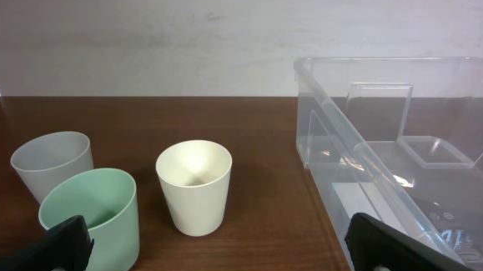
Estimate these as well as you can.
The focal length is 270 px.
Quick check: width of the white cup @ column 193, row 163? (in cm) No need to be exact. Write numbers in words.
six centimetres
